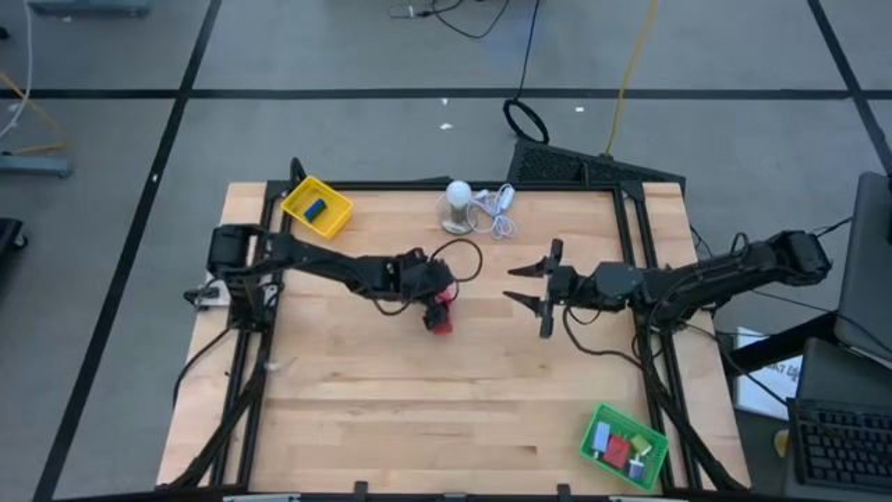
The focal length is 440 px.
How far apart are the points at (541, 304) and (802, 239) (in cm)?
43.1
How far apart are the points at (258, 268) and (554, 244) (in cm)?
50.6
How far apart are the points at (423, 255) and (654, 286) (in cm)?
46.7
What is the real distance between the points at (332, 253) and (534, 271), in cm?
36.5
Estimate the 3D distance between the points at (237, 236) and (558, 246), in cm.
54.6
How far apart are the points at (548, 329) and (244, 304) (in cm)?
58.8
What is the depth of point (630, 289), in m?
0.704
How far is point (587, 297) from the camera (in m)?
0.782
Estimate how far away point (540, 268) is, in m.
0.808
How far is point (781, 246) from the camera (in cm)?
73.9
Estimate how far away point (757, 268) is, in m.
0.699
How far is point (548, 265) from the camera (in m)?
0.812
